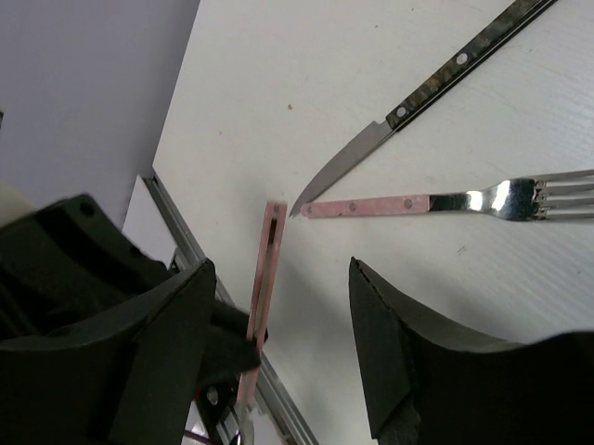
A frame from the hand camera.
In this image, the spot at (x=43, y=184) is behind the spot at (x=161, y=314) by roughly 45.1 cm.
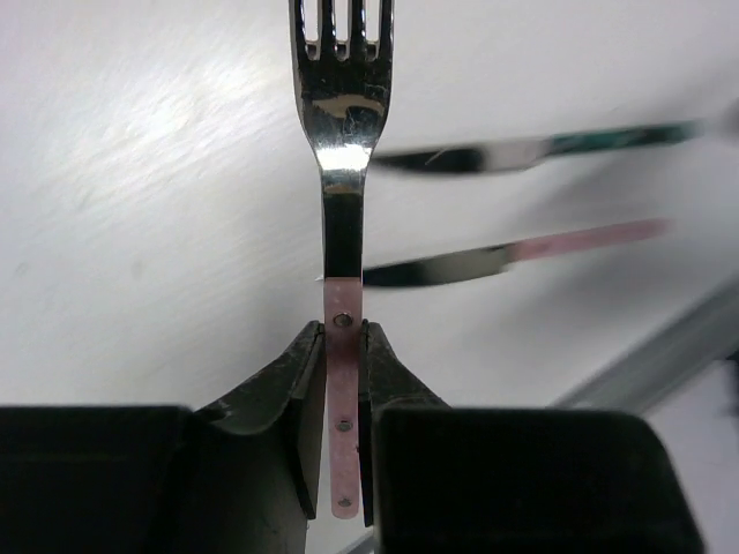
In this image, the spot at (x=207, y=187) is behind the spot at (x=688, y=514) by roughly 19.2 cm.
